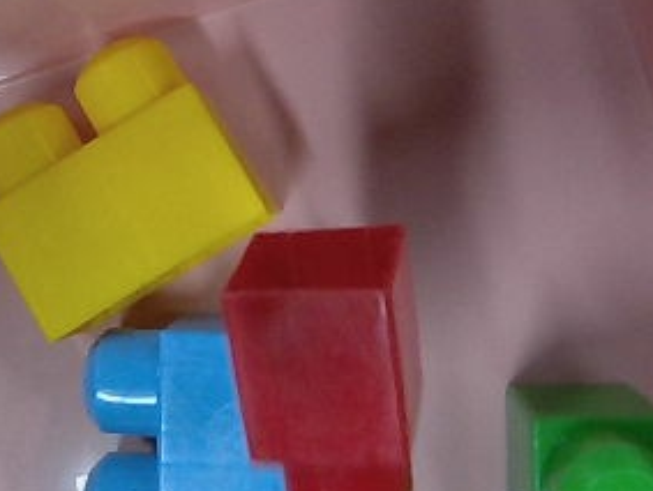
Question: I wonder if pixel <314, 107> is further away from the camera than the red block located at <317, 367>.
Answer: Yes.

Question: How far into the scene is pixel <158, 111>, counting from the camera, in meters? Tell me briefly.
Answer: I'd estimate 0.262 meters.

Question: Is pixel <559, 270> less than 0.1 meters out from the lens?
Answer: No.

